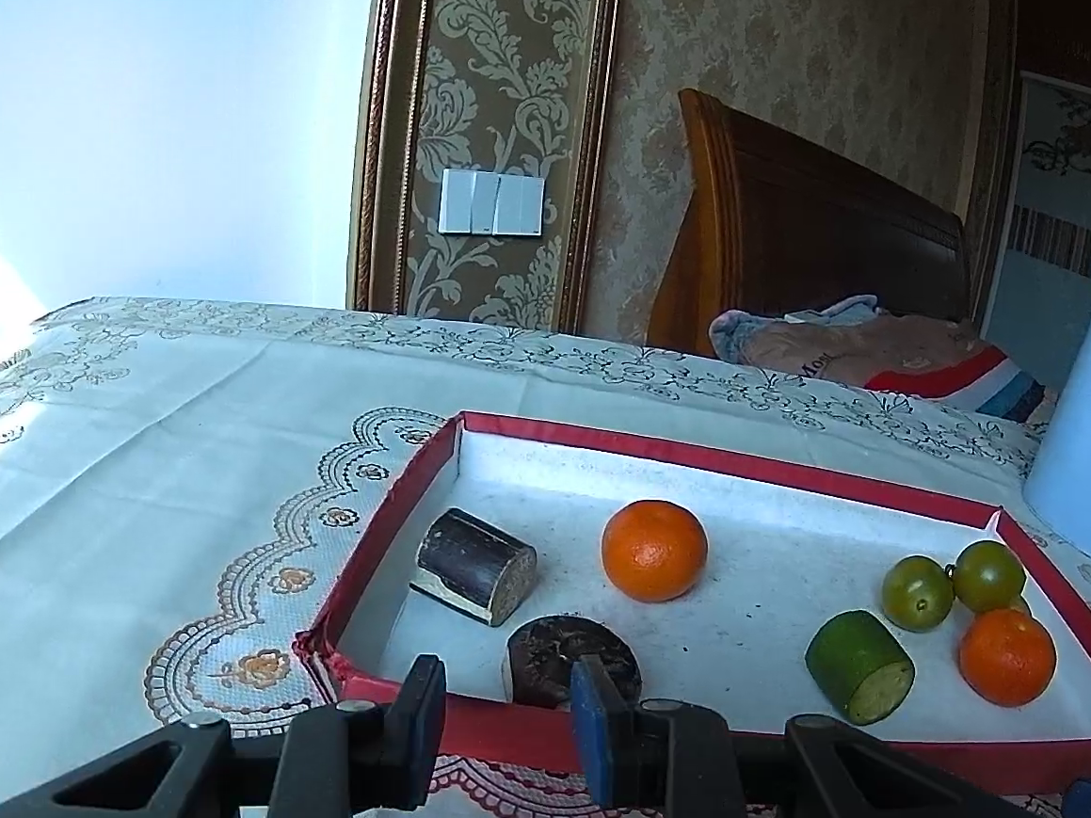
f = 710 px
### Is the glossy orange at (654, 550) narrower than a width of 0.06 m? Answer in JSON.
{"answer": true}

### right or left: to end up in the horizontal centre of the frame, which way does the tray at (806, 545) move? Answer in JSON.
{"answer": "left"}

